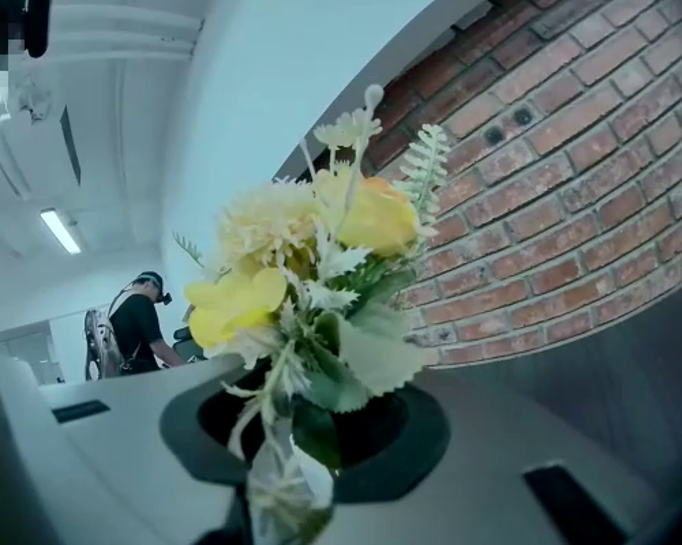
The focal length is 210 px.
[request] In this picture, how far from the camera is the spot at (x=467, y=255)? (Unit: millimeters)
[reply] Around 427 millimeters.
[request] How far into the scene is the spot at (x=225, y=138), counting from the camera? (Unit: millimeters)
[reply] I'd estimate 642 millimeters.
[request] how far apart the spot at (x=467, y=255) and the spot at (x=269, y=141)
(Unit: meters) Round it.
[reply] Around 0.59 meters, point to point.
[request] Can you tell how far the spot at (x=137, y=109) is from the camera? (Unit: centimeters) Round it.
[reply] About 94 centimeters from the camera.
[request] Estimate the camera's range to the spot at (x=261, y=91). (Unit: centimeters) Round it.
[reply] Roughly 46 centimeters.
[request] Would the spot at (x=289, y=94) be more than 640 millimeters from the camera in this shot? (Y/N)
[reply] N
